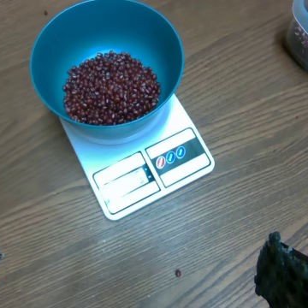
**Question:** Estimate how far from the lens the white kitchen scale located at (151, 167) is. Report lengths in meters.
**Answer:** It's about 0.348 m away.

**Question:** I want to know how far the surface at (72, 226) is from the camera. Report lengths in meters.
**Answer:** It's 0.336 m away.

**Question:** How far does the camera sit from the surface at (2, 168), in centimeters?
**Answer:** The camera is 35.5 cm from the surface at (2, 168).

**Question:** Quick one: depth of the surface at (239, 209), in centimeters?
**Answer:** That's 35.6 cm.

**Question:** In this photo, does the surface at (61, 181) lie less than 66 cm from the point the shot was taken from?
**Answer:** Yep.

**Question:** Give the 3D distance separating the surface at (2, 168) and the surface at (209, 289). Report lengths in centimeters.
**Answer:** Best guess: 29.9 cm.

